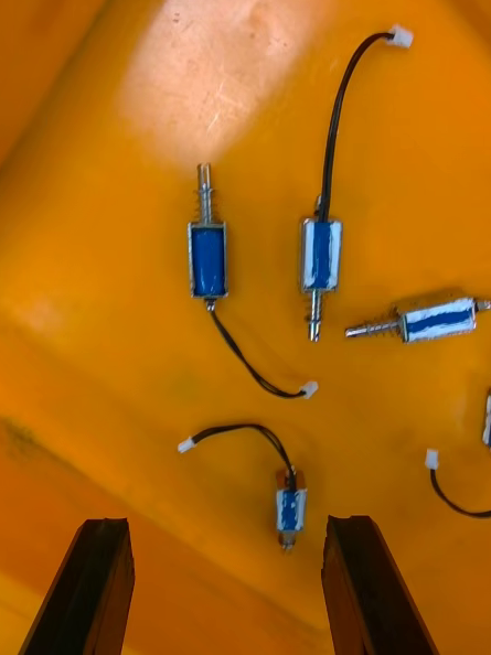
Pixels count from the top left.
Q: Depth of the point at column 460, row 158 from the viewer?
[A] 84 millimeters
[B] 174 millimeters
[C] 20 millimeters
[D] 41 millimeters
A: [B]
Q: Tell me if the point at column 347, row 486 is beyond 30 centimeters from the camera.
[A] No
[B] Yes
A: [A]
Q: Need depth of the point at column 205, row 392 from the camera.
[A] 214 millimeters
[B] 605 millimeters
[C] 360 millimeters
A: [A]
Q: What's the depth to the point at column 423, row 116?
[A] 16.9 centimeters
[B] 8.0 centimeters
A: [A]
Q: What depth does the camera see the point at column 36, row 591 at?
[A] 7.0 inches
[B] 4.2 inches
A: [A]
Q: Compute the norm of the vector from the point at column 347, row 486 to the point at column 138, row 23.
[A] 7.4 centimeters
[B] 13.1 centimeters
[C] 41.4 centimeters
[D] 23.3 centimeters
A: [D]
